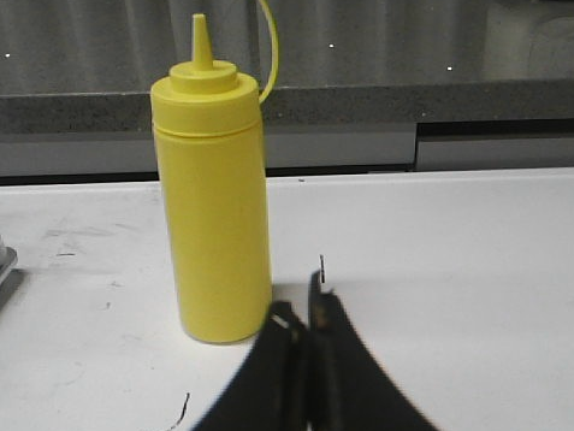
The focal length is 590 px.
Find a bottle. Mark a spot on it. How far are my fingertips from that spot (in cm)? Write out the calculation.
Where the fingertips would meet: at (309, 344), depth ≈ 11.7 cm
Bottle: at (206, 106), depth ≈ 31.1 cm
Ahead = object depth - fingertip depth = 31.1 - 11.7 = 19.4 cm
Right of the fingertips ≈ -4.9 cm
Down from the fingertips ≈ -7.2 cm
Distance = √(ahead² + right² + down²) = √(19.4² + (-4.9)² + (-7.2)²) = 21.3 cm
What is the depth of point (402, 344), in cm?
37.6
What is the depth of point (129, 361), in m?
0.370
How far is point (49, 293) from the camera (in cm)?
43.6
